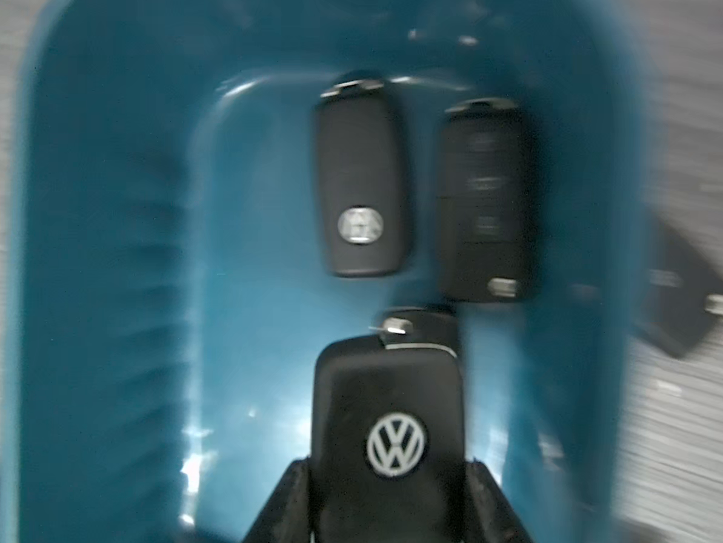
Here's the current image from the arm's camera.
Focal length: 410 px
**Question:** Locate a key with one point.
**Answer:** (389, 403)

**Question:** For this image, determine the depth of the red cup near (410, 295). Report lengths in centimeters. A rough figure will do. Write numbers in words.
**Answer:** not in this picture

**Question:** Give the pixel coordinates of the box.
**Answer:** (87, 208)

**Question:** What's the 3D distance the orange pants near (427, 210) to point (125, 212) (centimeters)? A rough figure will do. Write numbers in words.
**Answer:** not in frame

